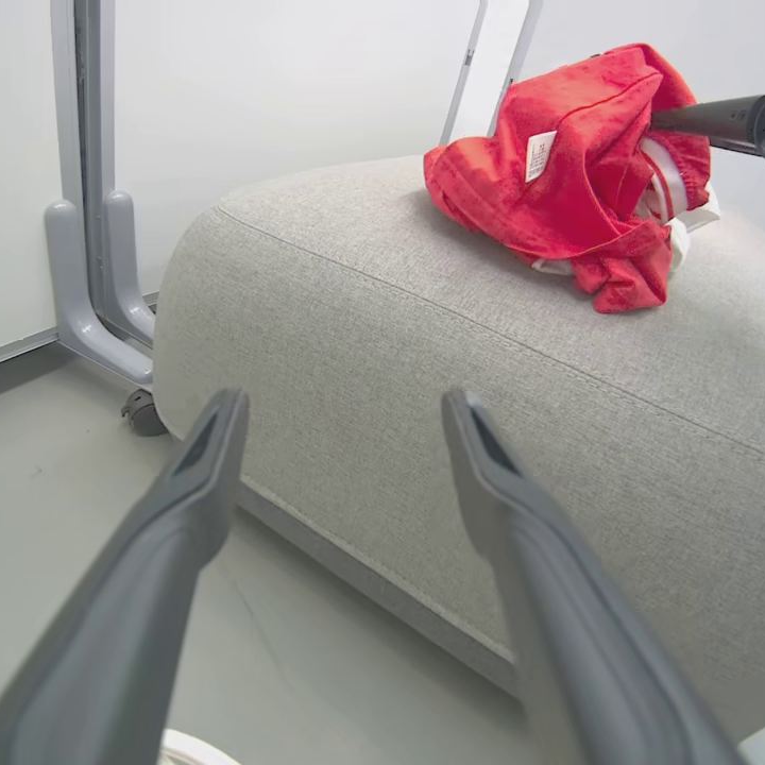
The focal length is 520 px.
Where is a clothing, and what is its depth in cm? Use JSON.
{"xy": [575, 181], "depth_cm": 31.6}
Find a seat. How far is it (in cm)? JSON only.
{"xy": [533, 426], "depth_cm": 31.2}
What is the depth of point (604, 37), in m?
1.130
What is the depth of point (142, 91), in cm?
62.8
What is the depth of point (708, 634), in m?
0.291
